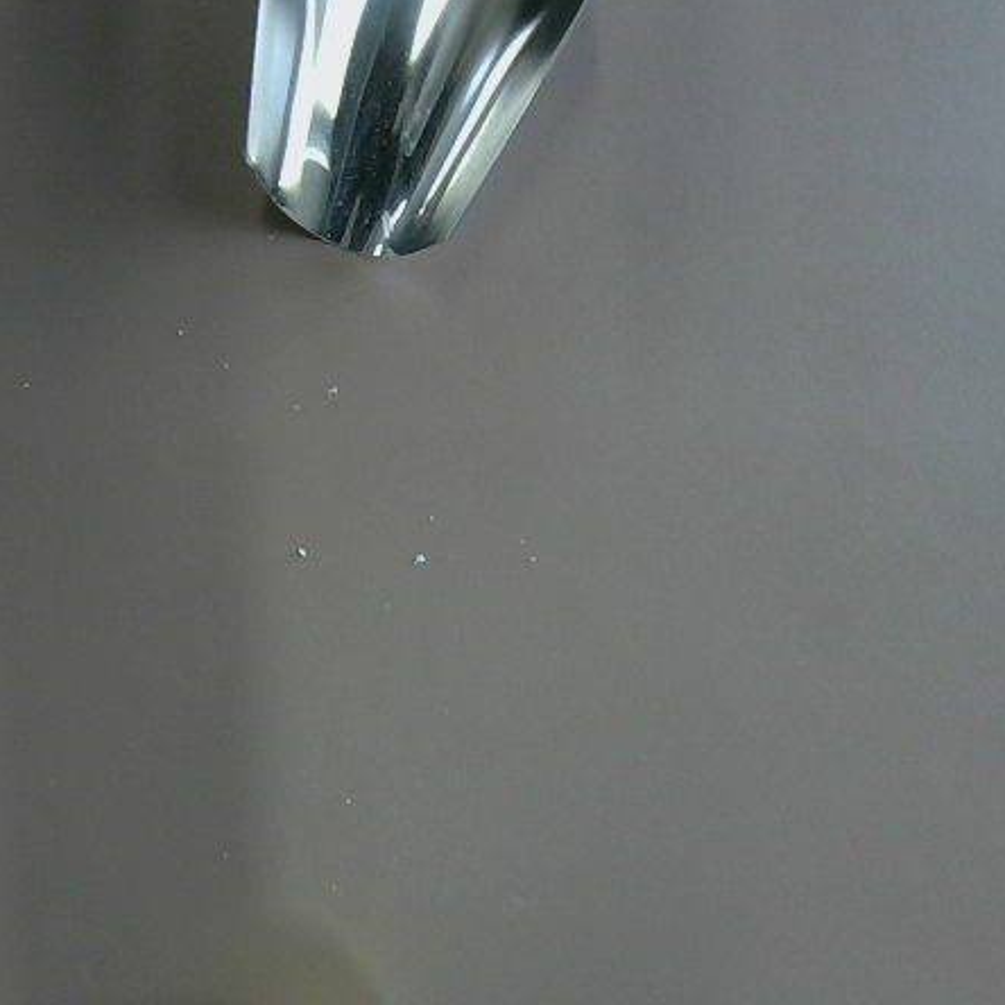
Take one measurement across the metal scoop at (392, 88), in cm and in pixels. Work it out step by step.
Actual size ≈ 8.8 cm
Edge pixels: (250, 88), (539, 88)
Apparent size = 539 − 250 = 289 px
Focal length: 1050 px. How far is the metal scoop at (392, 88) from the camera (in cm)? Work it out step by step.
Depth = focal length × actual size / apparent size = 1050 × 8.8 / 289 = 32.0 cm
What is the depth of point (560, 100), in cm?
34.1
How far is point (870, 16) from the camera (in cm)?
33.9
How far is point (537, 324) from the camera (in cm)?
34.6
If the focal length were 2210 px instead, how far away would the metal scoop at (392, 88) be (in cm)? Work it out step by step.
Depth = focal length × actual size / apparent size = 2210 × 8.8 / 289 = 67.3 cm
